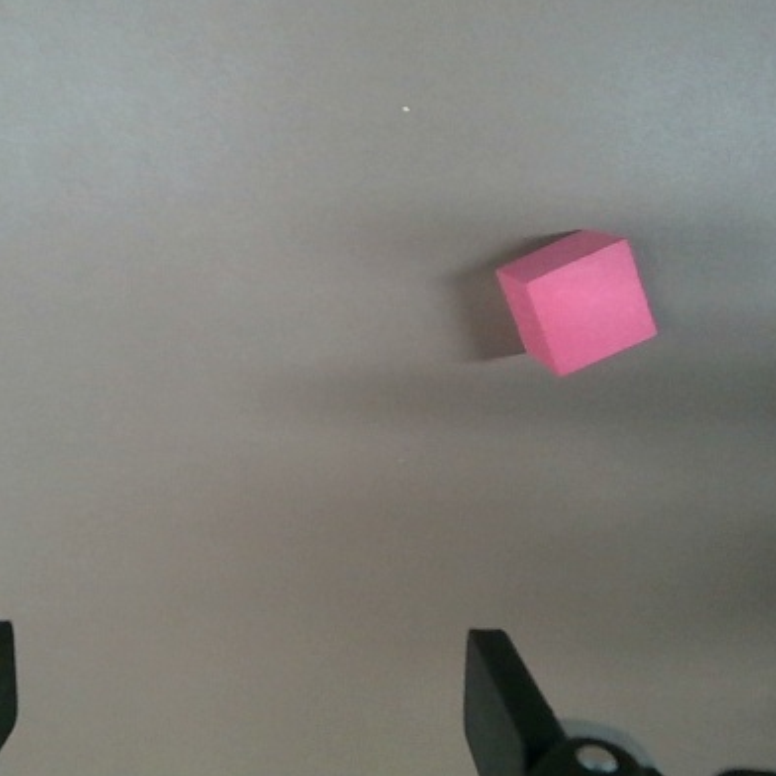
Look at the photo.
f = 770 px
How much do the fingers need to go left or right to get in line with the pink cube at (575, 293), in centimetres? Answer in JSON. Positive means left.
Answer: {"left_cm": -16.7}
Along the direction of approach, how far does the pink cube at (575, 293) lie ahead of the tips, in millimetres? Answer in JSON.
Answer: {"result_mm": 267}
